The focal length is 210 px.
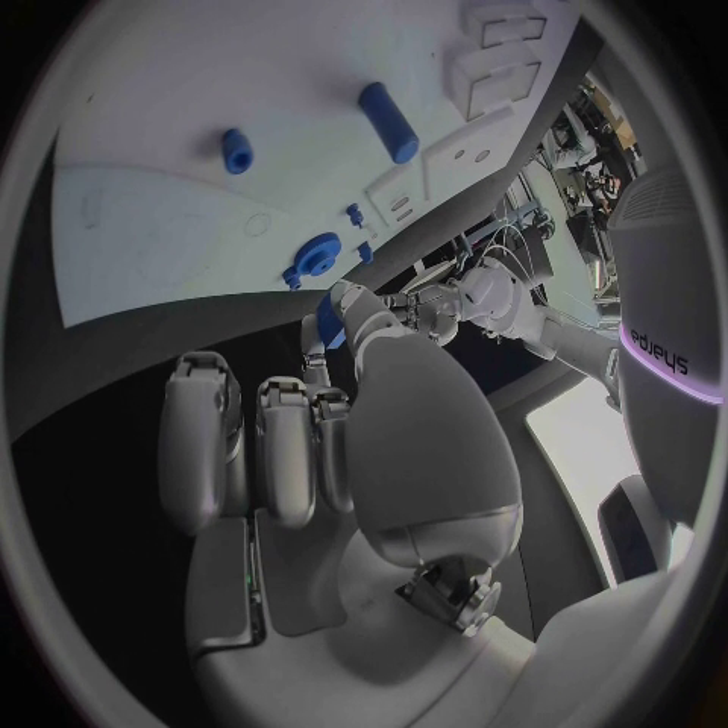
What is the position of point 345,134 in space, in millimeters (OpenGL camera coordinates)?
(-8, 108, -91)

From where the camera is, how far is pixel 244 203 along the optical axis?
10.9 centimetres

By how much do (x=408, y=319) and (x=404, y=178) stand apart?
210 mm

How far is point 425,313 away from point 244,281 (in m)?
0.286

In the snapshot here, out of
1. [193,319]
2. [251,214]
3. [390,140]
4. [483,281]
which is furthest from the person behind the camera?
[483,281]

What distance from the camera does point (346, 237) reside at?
0.246 meters

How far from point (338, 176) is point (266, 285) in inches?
5.76

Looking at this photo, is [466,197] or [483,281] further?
[466,197]

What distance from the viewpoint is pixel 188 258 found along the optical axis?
0.112 meters

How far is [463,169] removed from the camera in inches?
7.60

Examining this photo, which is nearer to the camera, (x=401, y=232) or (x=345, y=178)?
(x=345, y=178)

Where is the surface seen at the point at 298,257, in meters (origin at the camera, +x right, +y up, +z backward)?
(-0.069, 0.097, -0.215)

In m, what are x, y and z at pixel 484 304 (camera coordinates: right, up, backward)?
(0.205, 0.078, -0.291)

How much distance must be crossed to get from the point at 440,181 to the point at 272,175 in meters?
0.213

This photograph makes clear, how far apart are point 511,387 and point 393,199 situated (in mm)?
3296

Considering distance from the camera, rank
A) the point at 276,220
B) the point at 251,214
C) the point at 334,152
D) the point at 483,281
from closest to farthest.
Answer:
the point at 334,152, the point at 251,214, the point at 276,220, the point at 483,281

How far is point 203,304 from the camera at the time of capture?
0.183 meters

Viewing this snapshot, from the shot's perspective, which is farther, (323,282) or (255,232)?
(323,282)

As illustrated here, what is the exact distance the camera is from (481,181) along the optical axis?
27.3 centimetres

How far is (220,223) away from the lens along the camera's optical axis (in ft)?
0.357

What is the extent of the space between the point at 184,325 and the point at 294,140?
208 millimetres

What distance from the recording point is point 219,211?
3.93 inches

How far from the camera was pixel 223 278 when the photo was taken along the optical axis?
163mm
